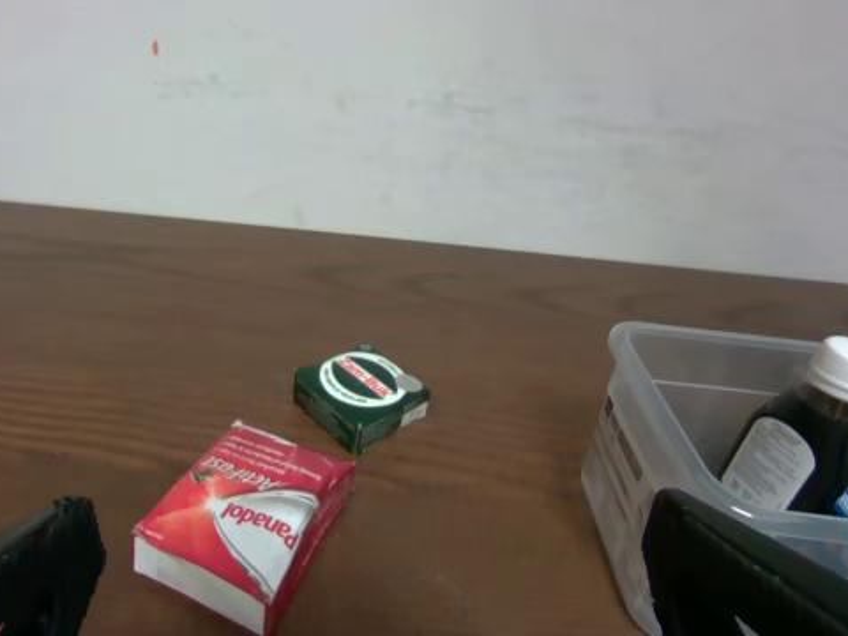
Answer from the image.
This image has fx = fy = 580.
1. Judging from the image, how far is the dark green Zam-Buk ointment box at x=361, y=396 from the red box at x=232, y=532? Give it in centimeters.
12.4 cm
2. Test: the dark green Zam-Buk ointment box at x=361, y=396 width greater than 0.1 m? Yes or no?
no
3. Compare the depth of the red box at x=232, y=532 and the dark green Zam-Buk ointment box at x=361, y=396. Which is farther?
the dark green Zam-Buk ointment box
